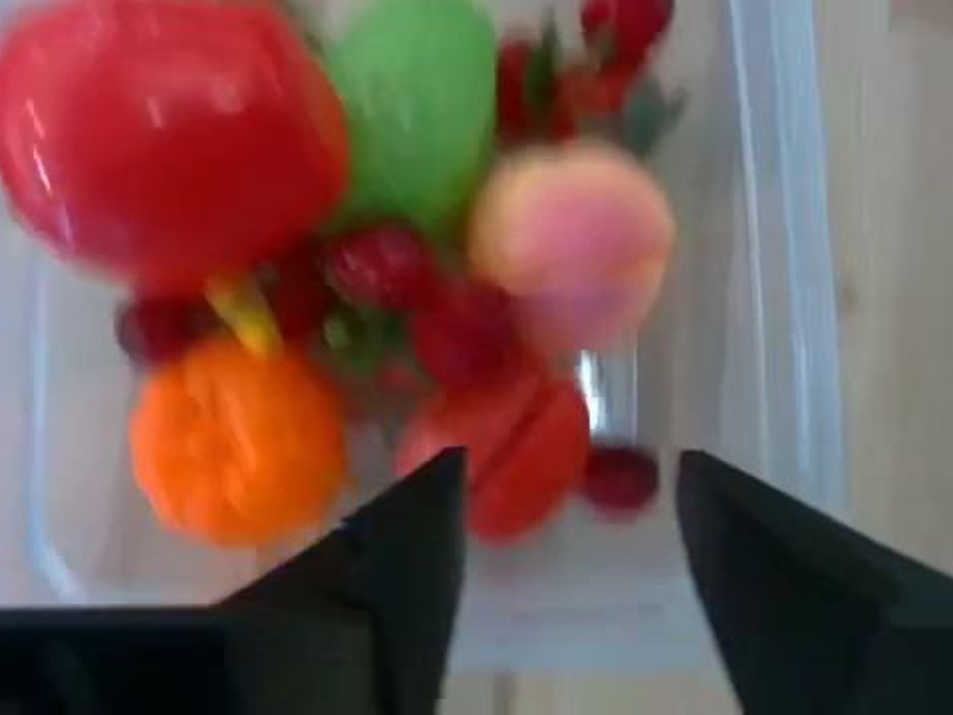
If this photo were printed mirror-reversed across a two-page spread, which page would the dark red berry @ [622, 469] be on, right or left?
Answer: left
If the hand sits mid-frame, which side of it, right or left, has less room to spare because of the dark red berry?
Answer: right
